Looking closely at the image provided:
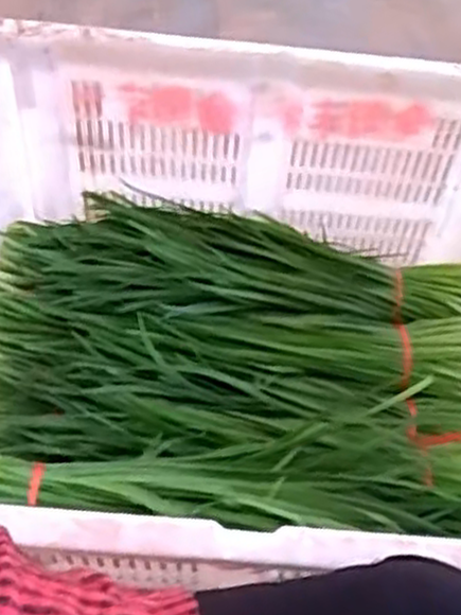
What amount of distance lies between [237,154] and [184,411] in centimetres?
27.2

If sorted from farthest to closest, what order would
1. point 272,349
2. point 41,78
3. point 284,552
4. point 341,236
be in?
point 341,236
point 272,349
point 41,78
point 284,552

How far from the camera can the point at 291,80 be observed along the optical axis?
2.425 ft

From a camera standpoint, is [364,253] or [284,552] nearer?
[284,552]

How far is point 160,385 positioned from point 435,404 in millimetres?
281

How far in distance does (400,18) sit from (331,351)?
2.458ft

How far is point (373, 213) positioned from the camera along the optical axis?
0.889m

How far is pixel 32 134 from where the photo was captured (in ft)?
2.647

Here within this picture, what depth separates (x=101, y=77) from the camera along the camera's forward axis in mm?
760

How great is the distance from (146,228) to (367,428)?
312 mm

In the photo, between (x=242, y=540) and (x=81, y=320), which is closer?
(x=242, y=540)

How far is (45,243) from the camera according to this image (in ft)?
2.872

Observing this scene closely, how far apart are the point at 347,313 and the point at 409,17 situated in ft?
2.304

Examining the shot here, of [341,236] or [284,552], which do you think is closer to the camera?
[284,552]

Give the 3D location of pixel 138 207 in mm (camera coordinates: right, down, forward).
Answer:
(-104, -116, 898)

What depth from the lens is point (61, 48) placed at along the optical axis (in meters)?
0.733

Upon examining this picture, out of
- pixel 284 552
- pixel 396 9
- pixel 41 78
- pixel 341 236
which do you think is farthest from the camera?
pixel 396 9

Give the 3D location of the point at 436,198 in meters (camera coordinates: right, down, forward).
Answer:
(0.224, -0.120, 0.855)

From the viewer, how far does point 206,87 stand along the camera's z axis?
2.487 ft

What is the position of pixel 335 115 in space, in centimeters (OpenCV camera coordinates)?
(10.5, -19.3, 77.6)

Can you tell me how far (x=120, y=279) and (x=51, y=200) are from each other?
5.00 inches

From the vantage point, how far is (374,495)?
0.734 metres

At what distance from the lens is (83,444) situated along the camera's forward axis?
0.758 m
